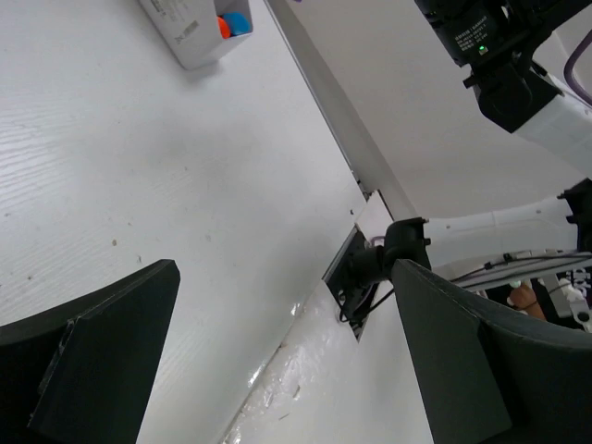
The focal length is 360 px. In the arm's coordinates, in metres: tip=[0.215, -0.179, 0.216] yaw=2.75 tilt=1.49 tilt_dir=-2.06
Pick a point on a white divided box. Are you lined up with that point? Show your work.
White divided box: pixel (186, 22)
Spot straight below the gripper: (70, 347)
Error right in the picture ≈ -0.005 m, ignoring height (the point only appears right of the landing spot because of the viewpoint)
Error up in the picture ≈ 0.367 m
Picture right, in the arm's axes = (cos(yaw), sin(yaw)) = (cos(2.75), sin(2.75)) = (-0.924, 0.382)
Picture up, in the arm's axes = (-sin(yaw), cos(yaw)) = (-0.382, -0.924)
Move = error right × picture right + error up × picture up = -0.005 × (-0.924, 0.382) + 0.367 × (-0.382, -0.924) = (-0.136, -0.341) m
Goal = tip + move = (0.215, -0.179) + (-0.136, -0.341) = (0.079, -0.520) m
Length of the move = √((-0.136)² + (-0.341)²) = 0.367 m
Lined up (within 0.02 m)? 0.367 ≥ 0.02, so no
